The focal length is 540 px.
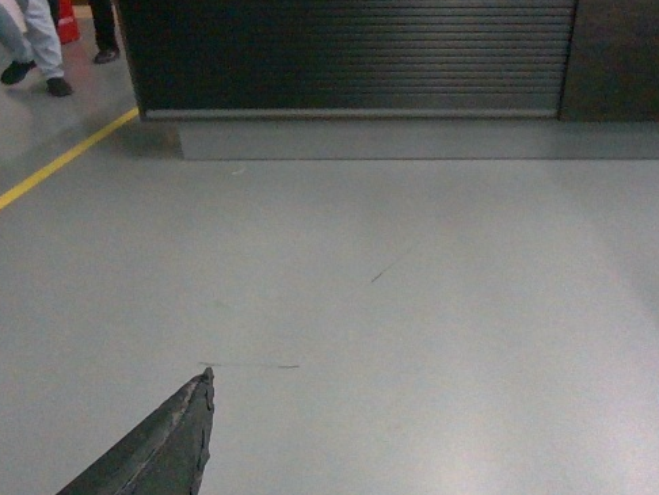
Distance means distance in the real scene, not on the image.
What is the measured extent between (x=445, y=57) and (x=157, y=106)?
920mm

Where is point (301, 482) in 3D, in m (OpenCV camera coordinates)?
(-0.040, 0.344, 0.790)

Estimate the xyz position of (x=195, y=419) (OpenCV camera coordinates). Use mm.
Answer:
(-22, 29, 93)

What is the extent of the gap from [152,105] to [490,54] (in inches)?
42.07

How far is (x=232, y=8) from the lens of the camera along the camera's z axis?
1.637 metres

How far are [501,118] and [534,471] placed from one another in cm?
121.7

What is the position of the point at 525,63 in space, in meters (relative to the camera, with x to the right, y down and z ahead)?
(0.590, -0.558, 1.603)

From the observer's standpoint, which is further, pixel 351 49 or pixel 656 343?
pixel 351 49

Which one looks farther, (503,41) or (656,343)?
(503,41)

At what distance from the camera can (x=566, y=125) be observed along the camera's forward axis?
1724mm

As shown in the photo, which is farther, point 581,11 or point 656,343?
point 581,11

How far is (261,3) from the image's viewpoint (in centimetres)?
161.8

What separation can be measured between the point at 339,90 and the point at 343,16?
0.211m

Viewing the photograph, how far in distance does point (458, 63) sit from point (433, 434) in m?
1.182

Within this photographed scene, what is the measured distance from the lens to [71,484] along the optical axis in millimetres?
76

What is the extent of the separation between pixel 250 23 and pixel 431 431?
130.8 centimetres

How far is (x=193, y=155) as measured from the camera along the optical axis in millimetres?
1923

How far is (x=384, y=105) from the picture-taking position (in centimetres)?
171.5

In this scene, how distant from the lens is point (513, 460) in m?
0.789

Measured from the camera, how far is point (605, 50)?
1551 millimetres

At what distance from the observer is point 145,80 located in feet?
5.814
